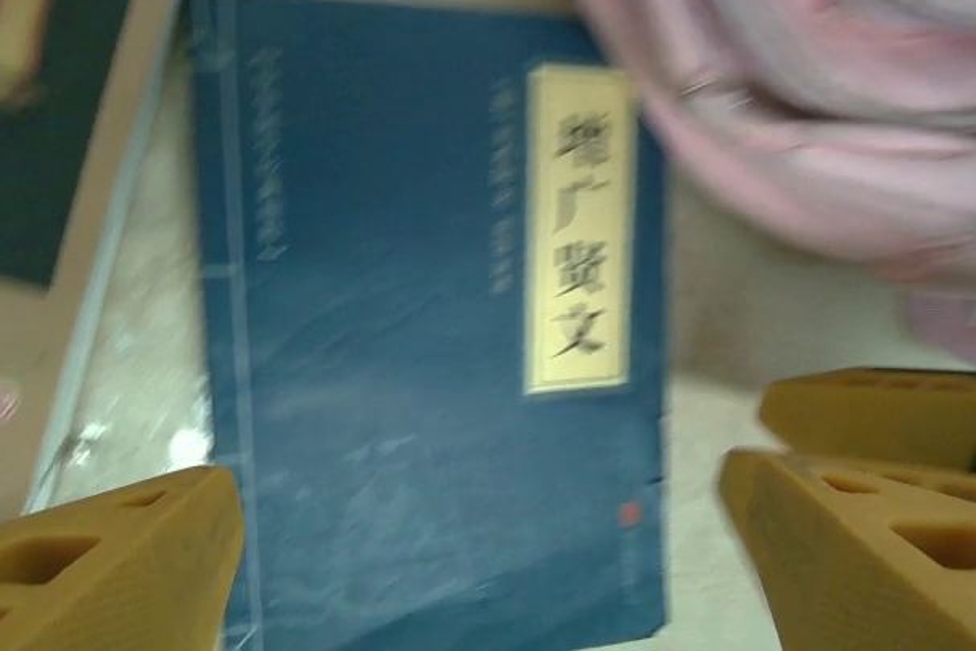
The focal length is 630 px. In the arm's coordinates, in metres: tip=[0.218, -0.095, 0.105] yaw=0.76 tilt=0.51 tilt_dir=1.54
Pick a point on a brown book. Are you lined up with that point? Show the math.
Brown book: at (55, 89)
Where the gripper would land: (377, 358)
Offset right in the picture ≈ -0.069 m
Offset up in the picture ≈ 0.065 m
Picture right, in the arm's axes = (cos(yaw), sin(yaw)) = (cos(0.76), sin(0.76)) = (0.725, 0.689)
Picture up, in the arm's axes = (-sin(yaw), cos(yaw)) = (-0.689, 0.725)
Move = offset right · picture right + offset up · picture up = -0.069 · (0.725, 0.689) + 0.065 · (-0.689, 0.725) = (-0.095, 0.000) m
New position = tip + move = (0.218, -0.095) + (-0.095, 0.000) = (0.123, -0.095) m
Length of the move = √((-0.095)² + 0.000²) = 0.095 m
Lined up (within 0.02 m)? 0.095 ≥ 0.02, so no
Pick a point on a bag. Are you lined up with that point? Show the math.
Bag: at (811, 40)
Where the gripper would land: (377, 358)
Offset right in the picture ≈ 0.097 m
Offset up in the picture ≈ 0.082 m
Picture right, in the arm's axes = (cos(yaw), sin(yaw)) = (cos(0.76), sin(0.76)) = (0.725, 0.689)
Picture up, in the arm's axes = (-sin(yaw), cos(yaw)) = (-0.689, 0.725)
Move = offset right · picture right + offset up · picture up = 0.097 · (0.725, 0.689) + 0.082 · (-0.689, 0.725) = (0.014, 0.126) m
New position = tip + move = (0.218, -0.095) + (0.014, 0.126) = (0.232, 0.031) m
Length of the move = √(0.014² + 0.126²) = 0.127 m
Lined up (within 0.02 m)? 0.127 ≥ 0.02, so no
